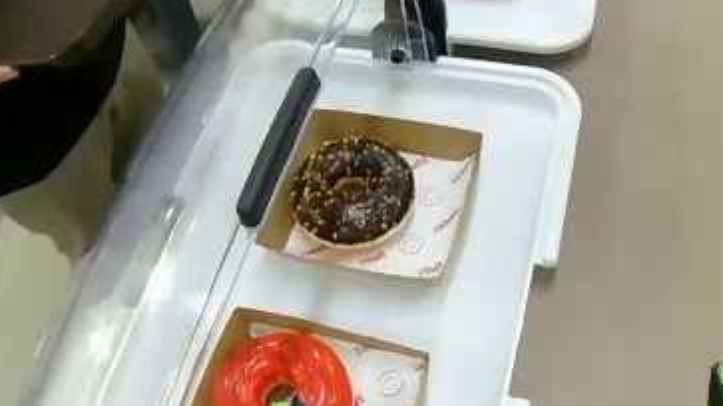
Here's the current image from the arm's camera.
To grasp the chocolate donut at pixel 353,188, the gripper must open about 9 cm.
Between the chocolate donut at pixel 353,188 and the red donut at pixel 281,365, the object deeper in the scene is the chocolate donut.
